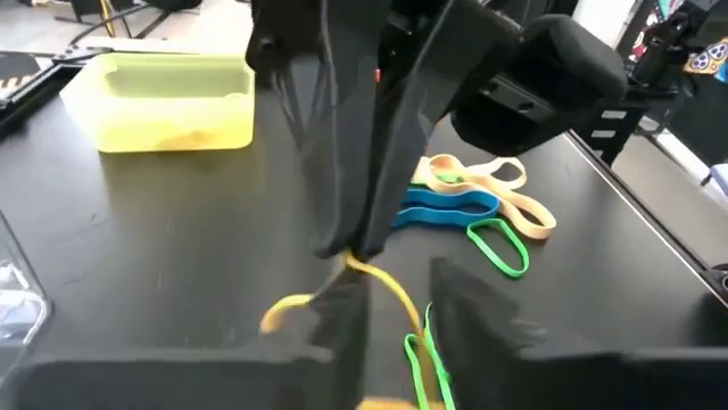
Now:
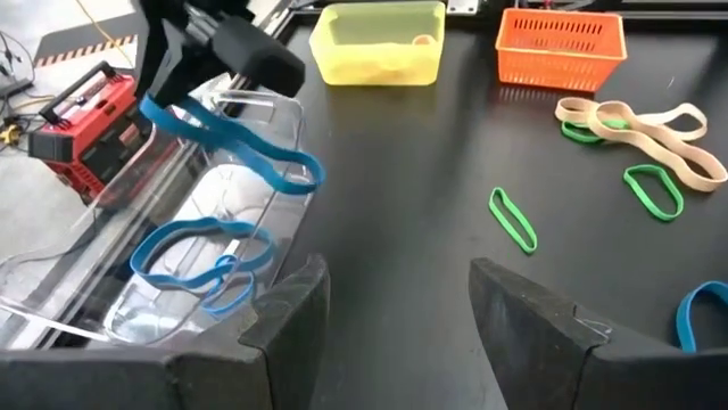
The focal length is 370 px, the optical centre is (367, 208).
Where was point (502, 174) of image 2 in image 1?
hidden
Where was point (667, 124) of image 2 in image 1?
[493, 174]
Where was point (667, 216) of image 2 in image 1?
[516, 273]
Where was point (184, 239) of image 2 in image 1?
out of view
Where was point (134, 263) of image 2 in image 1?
out of view
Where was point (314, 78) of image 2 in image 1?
[81, 144]
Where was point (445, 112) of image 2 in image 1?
[264, 178]
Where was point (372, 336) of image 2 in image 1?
out of view
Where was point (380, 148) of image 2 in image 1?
[174, 233]
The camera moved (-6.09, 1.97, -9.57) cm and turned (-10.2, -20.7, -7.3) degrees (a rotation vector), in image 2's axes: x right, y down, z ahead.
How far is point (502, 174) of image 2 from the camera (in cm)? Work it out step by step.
In image 1: hidden, so can't triangulate
Estimated depth ≈ 41.8 cm
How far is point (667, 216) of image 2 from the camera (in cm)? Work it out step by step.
In image 1: (516, 273)
Lens distortion: small
Corrected for the turn = (516, 273) rotated by (10.2, 20.7, 7.3) degrees = (692, 246)
Disparity in y = 246 − 216 = 30 px
Pixels from centre = 246 − 208 = 38 px
Depth = (focal length × move down − pixels from centre × move ahead) ÷ disparity = (370 × 1.97 − 38 × (-9.57)) ÷ 30 = (728.9 − (-363.66)) ÷ 30 = 1092.56 ÷ 30 = 36.4 cm
